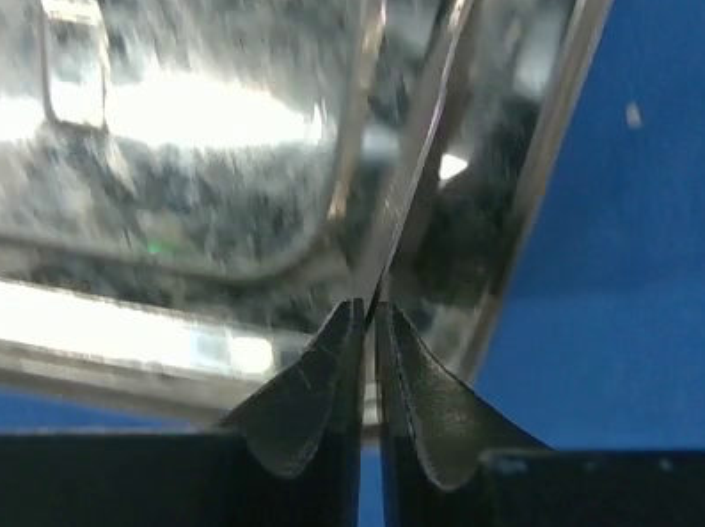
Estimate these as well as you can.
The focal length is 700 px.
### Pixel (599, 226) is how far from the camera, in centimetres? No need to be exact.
Around 15 centimetres.

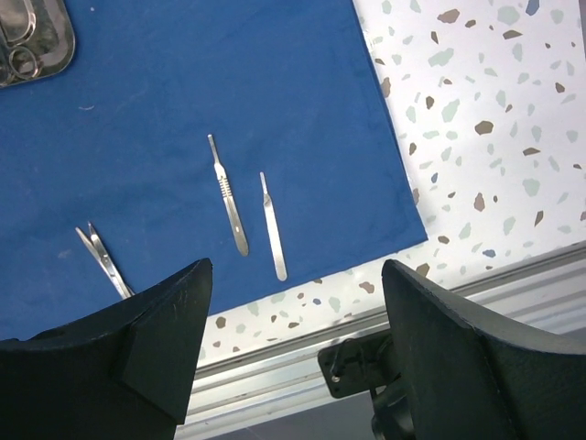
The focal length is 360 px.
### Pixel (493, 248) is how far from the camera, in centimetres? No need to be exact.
Around 41 centimetres.

